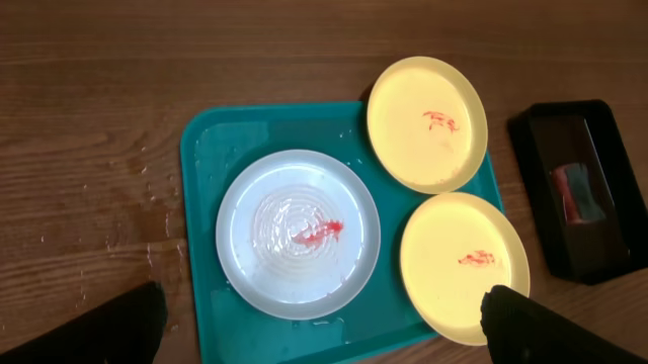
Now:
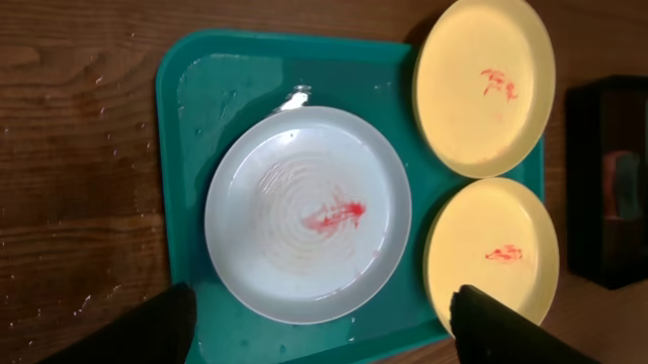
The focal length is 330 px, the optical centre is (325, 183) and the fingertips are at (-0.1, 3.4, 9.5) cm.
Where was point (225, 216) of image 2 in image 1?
[231, 237]
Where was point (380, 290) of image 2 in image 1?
[361, 290]
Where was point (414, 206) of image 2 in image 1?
[383, 220]
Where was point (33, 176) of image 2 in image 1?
[100, 215]
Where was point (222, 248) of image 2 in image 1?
[231, 262]
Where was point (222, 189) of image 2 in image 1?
[227, 217]
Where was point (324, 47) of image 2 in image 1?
[296, 110]
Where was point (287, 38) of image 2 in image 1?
[269, 108]
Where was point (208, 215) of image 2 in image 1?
[218, 237]
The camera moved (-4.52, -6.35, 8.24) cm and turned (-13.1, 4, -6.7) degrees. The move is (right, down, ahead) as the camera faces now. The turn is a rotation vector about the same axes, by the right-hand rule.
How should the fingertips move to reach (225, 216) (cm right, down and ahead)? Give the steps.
In image 1: (231, 237)
Lens distortion: small
Corrected for the turn = (231, 237) rotated by (13.1, -4, 6.7) degrees = (205, 149)
Disparity in y = 149 - 216 = -67 px
Pixels from centre = 149 - 183 = -34 px
Depth = (focal length * move down - pixels from centre * move ahead) / disparity = (330 * (-6.35) - (-34) * 8.24) / (-67) = (-2095.5 - (-280.16)) / (-67) = -1815.34 / (-67) = 27.1 cm
Right of the camera = (x - centre x) * depth / focal length = (225 - 325) * 27.1 / 330 = -8.2 cm
Down from the camera = (y - centre y) * depth / focal length = (216 - 183) * 27.1 / 330 = 2.7 cm
Offset = (right, down, depth) - fingertips = (-8.2, 2.7, 27.1) - (-0.1, 3.4, 9.5) = (-8.1, -0.7, 17.6) cm
Would the fingertips close on that exact spot? no
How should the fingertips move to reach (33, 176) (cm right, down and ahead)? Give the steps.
In image 1: (100, 215)
Lens distortion: small
Corrected for the turn = (100, 215) rotated by (13.1, -4, 6.7) degrees = (63, 109)
Disparity in y = 109 - 176 = -67 px
Pixels from centre = 109 - 183 = -74 px
Depth = (focal length * move down - pixels from centre * move ahead) / disparity = (330 * (-6.35) - (-74) * 8.24) / (-67) = (-2095.5 - (-609.76)) / (-67) = -1485.74 / (-67) = 22.2 cm
Right of the camera: about -19.9 cm
Down from the camera: about -0.5 cm
Offset = (right, down, depth) - fingertips = (-19.9, -0.5, 22.2) - (-0.1, 3.4, 9.5) = (-19.8, -3.9, 12.7) cm
Would the fingertips close on that exact spot? no
